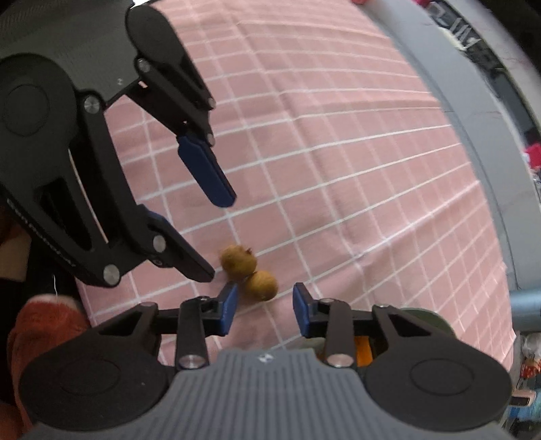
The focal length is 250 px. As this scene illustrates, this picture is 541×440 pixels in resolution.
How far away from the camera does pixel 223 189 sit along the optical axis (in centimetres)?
15.3

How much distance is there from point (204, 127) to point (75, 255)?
99mm

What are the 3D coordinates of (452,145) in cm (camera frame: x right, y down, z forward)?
(32.2, -14.4, 33.7)

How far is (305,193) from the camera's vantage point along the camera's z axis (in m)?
0.235

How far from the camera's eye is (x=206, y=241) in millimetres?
202

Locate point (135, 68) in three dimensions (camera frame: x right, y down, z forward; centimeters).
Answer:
(-5.8, -7.0, 8.4)

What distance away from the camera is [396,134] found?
29.5 cm

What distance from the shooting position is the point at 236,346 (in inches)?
7.40

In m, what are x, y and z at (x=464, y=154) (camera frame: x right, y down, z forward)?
(0.360, -0.134, 0.344)

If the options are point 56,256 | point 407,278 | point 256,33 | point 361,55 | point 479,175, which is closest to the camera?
point 56,256

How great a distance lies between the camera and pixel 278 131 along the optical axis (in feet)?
0.800

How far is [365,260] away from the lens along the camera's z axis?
0.230 metres

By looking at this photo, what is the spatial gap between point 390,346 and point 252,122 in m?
0.232

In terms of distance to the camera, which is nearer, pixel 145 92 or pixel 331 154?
pixel 145 92

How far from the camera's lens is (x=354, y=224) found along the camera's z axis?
0.242 meters

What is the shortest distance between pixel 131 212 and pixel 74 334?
165 mm

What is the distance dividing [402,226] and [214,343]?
8.98 inches

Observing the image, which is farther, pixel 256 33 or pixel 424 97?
pixel 424 97

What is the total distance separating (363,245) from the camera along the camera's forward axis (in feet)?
0.781

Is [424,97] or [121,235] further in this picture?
[424,97]

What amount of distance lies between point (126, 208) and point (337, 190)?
0.673 feet

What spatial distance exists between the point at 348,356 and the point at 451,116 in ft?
5.364

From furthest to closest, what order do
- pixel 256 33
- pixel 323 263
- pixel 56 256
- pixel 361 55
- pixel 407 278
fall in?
pixel 361 55 → pixel 256 33 → pixel 407 278 → pixel 323 263 → pixel 56 256
